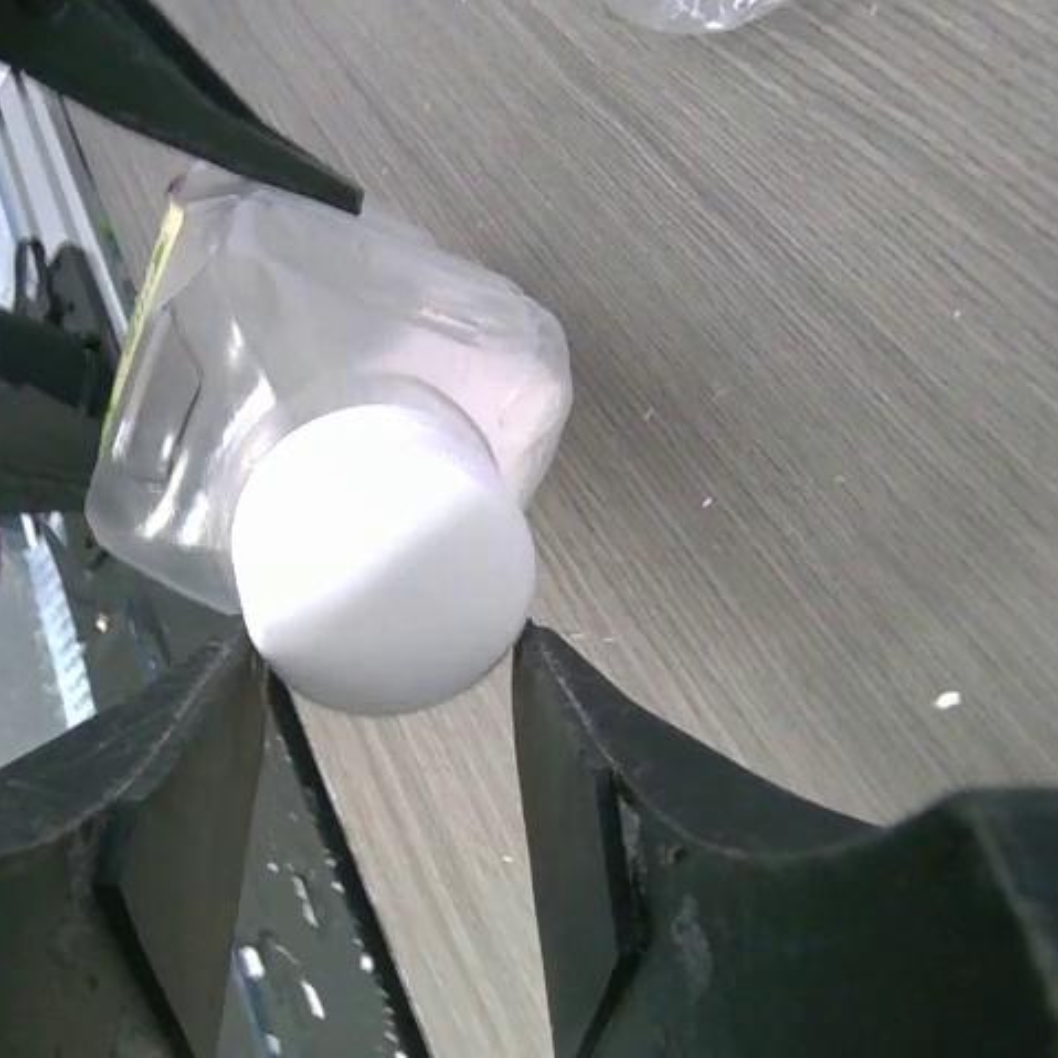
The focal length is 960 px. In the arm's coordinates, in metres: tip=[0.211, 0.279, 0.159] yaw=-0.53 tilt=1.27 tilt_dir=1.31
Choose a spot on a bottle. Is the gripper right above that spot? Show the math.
Bottle: pixel (339, 416)
Spot straight below the gripper: (385, 638)
Offset right in the image ~ 0.016 m, after correcting for the viewing angle (in raw pixels, the point is left of the landing spot)
Offset up in the image ~ 0.024 m
Image right, in the arm's axes = (cos(yaw), sin(yaw)) = (cos(-0.53), sin(-0.53)) = (0.863, -0.506)
Image up, in the arm's axes = (-sin(yaw), cos(yaw)) = (0.506, 0.863)
Move = offset right * image right + offset up * image up = 0.016 * (0.863, -0.506) + 0.024 * (0.506, 0.863) = (0.026, 0.013) m
New position = tip + move = (0.211, 0.279) + (0.026, 0.013) = (0.237, 0.292) m
Length of the move = sqrt(0.026**2 + 0.013**2) = 0.029 m
Lined up (within 0.02 m)? 0.029 >= 0.02, so no
